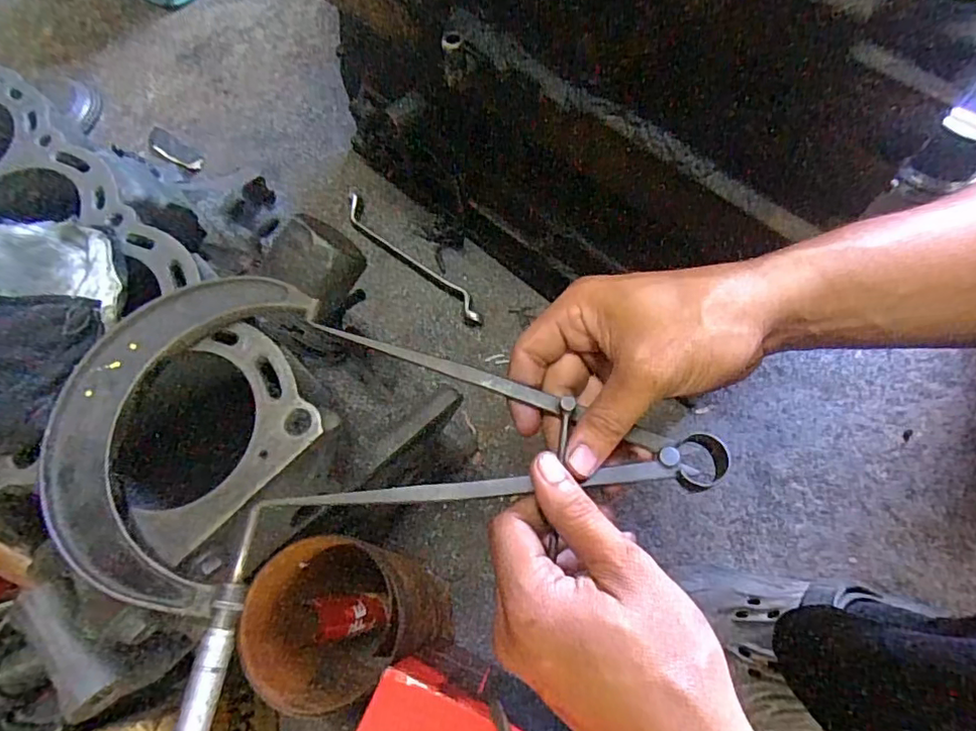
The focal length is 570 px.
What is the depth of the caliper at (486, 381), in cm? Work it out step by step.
Edge pixels: (268, 506), (728, 454)
Actual size parallel to the image plane ≈ 22.7 cm
Apparent size = √((728 − 268)² + (506 − 454)²) = 463 px
Depth = focal length × actual size ÷ apparent size = 570 × 22.7 ÷ 463 = 27.9 cm
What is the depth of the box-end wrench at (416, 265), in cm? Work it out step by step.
Edge pixels: (348, 204), (482, 324)
Actual size parallel to the image plane ≈ 20.3 cm
Apparent size = √((482 − 348)² + (324 − 204)²) = 180 px
Depth = focal length × actual size ÷ apparent size = 570 × 20.3 ÷ 180 = 64.3 cm
